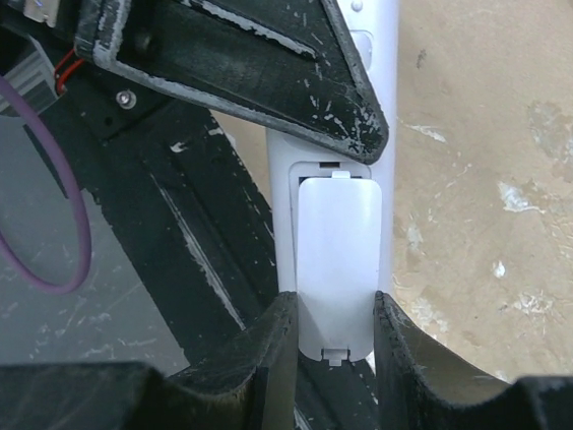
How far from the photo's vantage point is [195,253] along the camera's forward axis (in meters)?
0.323

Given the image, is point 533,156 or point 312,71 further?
point 533,156

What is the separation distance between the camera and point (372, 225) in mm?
143

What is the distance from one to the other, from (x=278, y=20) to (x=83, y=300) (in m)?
0.288

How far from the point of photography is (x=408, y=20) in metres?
0.290

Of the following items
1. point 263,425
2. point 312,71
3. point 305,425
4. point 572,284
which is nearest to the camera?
point 263,425

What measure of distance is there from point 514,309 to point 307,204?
0.660 ft

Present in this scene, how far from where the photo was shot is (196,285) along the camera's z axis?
0.322 metres

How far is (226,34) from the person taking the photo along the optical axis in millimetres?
124

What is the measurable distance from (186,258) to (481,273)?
0.204 m

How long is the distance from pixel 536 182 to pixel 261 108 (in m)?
0.218

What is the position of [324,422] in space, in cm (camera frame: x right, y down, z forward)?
(2.7, 14.3, 30.0)

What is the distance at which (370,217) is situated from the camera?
14.3cm

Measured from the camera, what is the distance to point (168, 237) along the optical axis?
1.075 ft

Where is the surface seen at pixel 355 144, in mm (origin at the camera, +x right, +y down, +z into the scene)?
(21, -22, 135)

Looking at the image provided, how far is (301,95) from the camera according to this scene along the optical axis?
13.0cm

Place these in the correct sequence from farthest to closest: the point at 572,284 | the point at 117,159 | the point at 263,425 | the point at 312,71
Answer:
the point at 117,159
the point at 572,284
the point at 312,71
the point at 263,425

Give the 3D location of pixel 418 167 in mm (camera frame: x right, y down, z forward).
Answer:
(88, -32, 287)

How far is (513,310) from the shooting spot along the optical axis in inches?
10.68

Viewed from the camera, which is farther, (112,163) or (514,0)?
(112,163)

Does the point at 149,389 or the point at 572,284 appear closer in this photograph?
the point at 149,389

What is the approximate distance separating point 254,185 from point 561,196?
0.205 m

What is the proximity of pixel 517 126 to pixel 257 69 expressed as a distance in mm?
215
